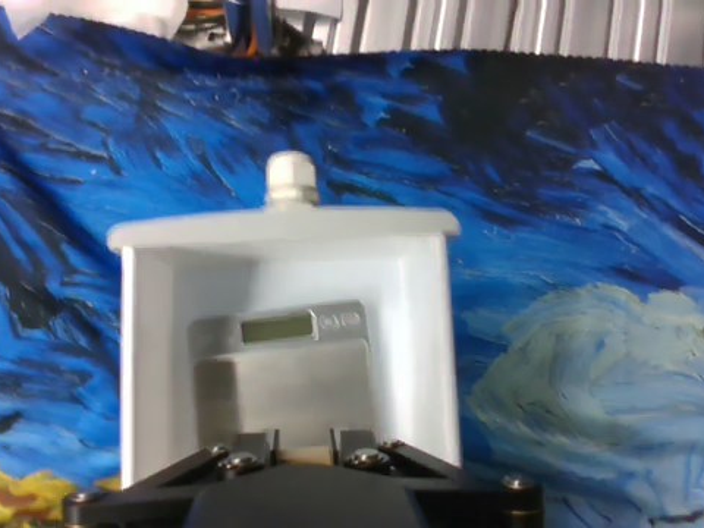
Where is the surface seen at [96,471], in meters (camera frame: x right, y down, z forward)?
(-0.185, 0.150, 0.473)

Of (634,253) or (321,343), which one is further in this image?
(634,253)

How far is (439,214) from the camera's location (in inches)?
12.77

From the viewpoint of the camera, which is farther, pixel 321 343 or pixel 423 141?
pixel 423 141

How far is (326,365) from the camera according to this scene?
37.7 centimetres

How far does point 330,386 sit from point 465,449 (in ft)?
0.547

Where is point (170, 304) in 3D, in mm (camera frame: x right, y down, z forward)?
(-105, 23, 379)

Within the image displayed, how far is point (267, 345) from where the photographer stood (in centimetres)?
37.8

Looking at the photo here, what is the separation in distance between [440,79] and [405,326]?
0.755 ft

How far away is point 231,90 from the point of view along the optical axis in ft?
1.682

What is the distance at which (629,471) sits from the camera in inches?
19.71

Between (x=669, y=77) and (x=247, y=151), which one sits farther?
(x=669, y=77)

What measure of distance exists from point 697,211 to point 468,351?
0.211m

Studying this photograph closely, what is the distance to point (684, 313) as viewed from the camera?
1.710 feet

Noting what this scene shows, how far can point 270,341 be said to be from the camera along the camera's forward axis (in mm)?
378

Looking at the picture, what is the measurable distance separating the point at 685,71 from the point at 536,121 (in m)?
0.129

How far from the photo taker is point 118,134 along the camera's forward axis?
1.647 ft

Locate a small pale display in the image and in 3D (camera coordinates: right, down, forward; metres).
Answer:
(277,327), at (-0.043, 0.037, 0.381)
